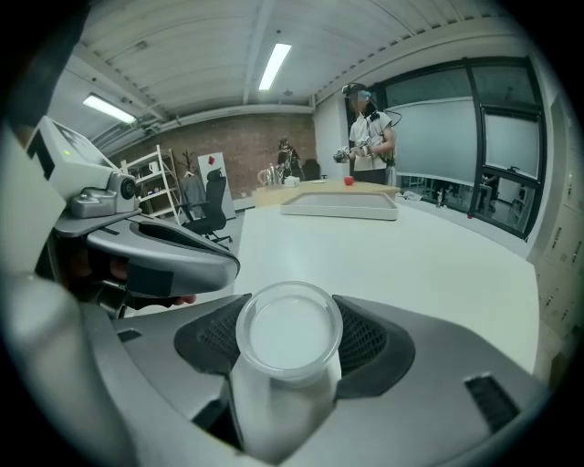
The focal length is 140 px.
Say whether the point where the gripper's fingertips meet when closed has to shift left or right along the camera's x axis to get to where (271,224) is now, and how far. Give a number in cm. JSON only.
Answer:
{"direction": "left", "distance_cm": 5.5}

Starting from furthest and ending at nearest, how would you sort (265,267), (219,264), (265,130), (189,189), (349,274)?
(265,130)
(189,189)
(265,267)
(349,274)
(219,264)

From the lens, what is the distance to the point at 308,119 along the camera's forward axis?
3200 mm

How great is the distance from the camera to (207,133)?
2.567 meters

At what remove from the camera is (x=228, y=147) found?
2877mm

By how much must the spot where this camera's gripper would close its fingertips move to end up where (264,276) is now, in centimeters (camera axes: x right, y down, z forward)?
(-3.7, 2.1, 10.1)

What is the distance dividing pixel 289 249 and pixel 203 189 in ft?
10.134

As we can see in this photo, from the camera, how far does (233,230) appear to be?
2465mm

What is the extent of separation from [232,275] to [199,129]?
3.981 m

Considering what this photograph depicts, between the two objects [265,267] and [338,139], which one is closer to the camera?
[265,267]

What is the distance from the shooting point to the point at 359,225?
332mm

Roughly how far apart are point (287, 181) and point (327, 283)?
3.727ft

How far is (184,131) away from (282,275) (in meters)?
4.057

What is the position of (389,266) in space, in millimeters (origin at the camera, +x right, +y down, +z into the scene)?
(154, 59, 189)

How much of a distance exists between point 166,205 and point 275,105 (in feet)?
11.681

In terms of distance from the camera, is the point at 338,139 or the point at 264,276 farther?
the point at 338,139

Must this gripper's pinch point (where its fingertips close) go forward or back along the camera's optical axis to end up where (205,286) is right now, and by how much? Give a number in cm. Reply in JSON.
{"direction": "back", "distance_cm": 2.3}

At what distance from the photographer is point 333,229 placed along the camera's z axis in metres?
0.333

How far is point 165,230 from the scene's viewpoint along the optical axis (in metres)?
0.093

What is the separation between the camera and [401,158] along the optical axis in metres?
1.883

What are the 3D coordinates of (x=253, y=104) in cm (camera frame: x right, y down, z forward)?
(-93.2, -299.0, 255.4)

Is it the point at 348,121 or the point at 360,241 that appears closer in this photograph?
the point at 360,241

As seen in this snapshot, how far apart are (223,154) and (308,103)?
2.651 metres

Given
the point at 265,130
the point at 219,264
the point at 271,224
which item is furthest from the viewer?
the point at 265,130

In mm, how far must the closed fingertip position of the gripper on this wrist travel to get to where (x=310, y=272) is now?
107

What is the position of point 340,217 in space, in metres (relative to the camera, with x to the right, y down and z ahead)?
(0.144, -0.036, 0.397)

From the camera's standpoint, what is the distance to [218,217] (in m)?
1.645
